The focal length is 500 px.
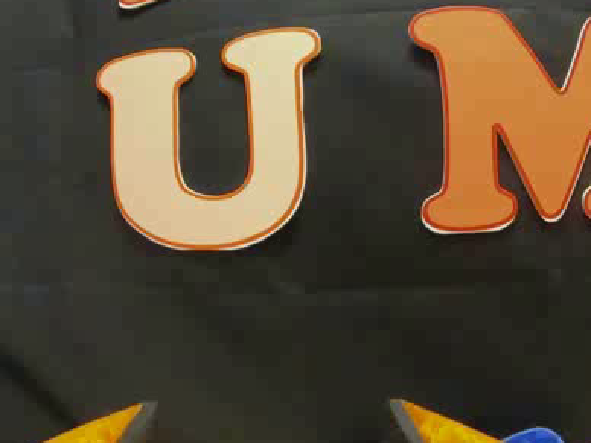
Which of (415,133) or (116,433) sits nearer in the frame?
(116,433)

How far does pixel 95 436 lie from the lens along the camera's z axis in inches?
4.64

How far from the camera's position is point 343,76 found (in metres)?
0.587

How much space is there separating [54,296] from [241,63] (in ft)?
1.498

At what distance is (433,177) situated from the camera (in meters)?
0.566

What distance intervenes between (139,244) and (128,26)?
14.65 inches

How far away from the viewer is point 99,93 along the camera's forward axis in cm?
65.1

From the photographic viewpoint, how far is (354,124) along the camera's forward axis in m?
0.585

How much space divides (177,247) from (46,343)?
26.8 cm

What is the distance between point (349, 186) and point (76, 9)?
1.765 feet

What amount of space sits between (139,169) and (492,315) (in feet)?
1.676

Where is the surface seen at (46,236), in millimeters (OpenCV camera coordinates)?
(-357, 27, 636)

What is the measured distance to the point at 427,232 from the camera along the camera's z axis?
569 millimetres

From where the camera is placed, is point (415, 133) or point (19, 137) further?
point (19, 137)

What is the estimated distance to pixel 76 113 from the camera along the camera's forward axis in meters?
0.648

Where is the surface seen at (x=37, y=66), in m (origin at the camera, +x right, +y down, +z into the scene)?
(-0.400, -0.273, 0.647)

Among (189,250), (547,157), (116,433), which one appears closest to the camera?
(116,433)

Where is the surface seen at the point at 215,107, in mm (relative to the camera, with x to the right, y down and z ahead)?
(-106, -172, 626)

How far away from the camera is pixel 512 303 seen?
0.559m

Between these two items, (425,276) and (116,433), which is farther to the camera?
(425,276)

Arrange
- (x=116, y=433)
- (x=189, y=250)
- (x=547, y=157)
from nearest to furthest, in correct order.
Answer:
(x=116, y=433)
(x=547, y=157)
(x=189, y=250)

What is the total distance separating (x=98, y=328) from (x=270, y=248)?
282 millimetres

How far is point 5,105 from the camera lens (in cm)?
63.8
